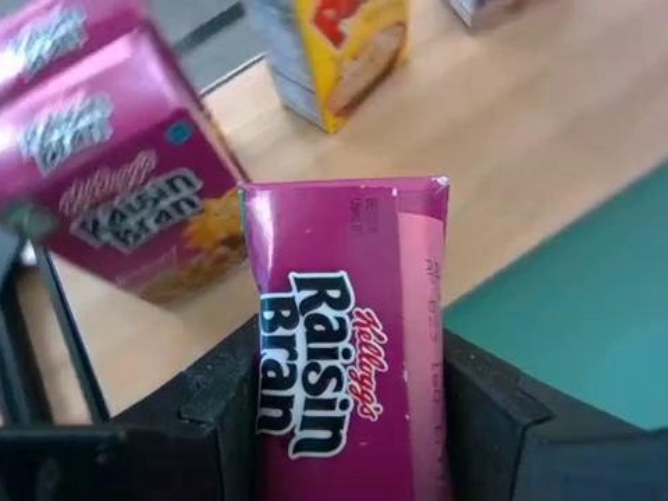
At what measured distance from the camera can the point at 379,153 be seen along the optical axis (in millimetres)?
264

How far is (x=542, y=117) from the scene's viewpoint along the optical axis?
0.257 meters

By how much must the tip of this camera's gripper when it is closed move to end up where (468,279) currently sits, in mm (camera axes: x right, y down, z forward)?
(66, -6, 123)

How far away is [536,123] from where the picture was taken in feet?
0.843

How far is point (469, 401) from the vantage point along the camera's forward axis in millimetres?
73

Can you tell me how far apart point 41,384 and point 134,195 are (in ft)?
0.712

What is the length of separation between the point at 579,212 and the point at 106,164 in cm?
21.9

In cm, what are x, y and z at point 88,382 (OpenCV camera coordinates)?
(-15.4, 8.2, 26.9)

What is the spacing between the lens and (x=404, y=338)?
79 millimetres

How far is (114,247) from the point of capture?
17.2 cm

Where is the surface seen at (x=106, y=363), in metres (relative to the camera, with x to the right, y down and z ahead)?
(-0.127, 0.063, 0.240)

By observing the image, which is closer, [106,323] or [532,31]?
[106,323]

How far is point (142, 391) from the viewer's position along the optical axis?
232 mm

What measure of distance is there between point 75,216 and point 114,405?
0.421 ft

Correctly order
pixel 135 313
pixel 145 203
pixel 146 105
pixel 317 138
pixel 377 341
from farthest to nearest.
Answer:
pixel 317 138
pixel 135 313
pixel 145 203
pixel 146 105
pixel 377 341

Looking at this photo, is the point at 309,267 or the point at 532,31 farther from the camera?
the point at 532,31

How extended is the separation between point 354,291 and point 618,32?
10.91 inches

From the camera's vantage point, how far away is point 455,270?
23.5cm

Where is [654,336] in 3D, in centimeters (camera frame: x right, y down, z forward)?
(17.1, 4.6, 25.3)

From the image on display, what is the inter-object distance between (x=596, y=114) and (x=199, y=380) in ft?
0.858

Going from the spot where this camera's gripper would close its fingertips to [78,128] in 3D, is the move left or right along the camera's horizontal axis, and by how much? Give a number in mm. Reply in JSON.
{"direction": "left", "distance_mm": 82}

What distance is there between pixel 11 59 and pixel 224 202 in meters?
0.091

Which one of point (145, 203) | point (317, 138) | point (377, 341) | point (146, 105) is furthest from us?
point (317, 138)

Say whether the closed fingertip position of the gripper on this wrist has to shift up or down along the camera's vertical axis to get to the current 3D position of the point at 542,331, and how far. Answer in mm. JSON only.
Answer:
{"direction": "down", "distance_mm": 26}

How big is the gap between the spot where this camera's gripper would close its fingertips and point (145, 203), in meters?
0.095

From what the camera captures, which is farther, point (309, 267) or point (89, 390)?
point (89, 390)

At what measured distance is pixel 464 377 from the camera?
0.246 ft
